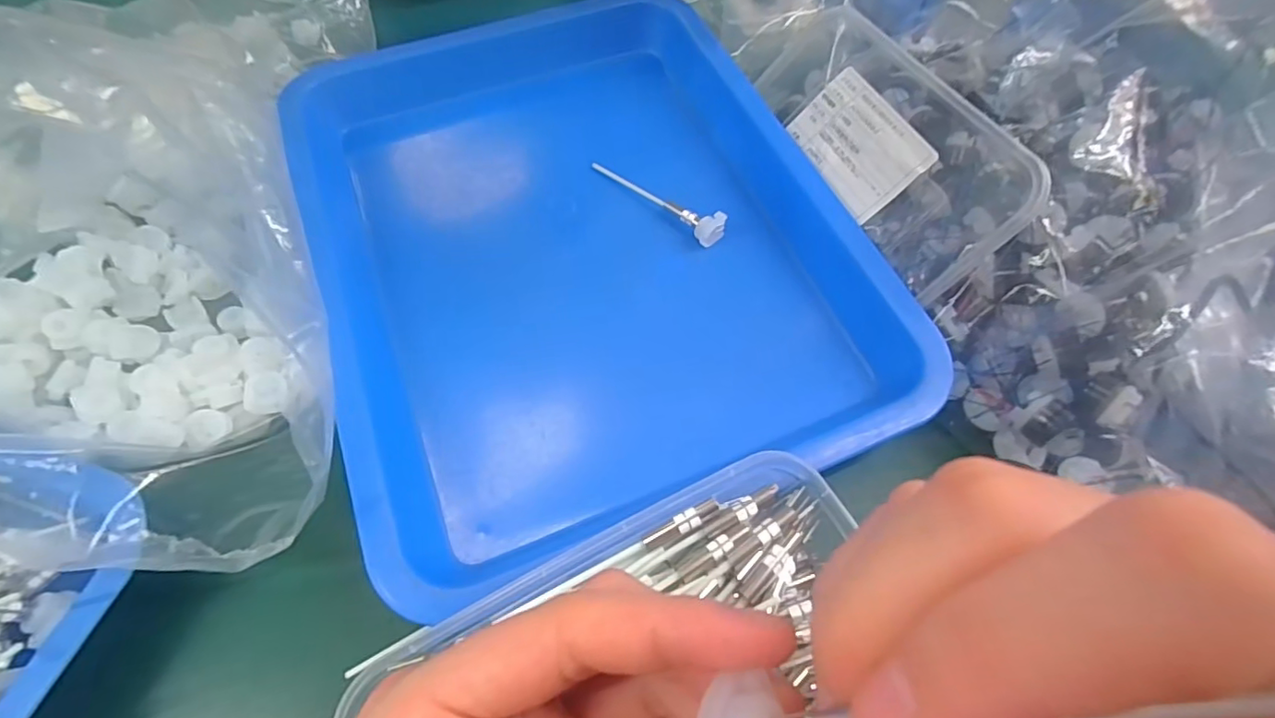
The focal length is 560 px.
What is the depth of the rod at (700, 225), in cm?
32.0
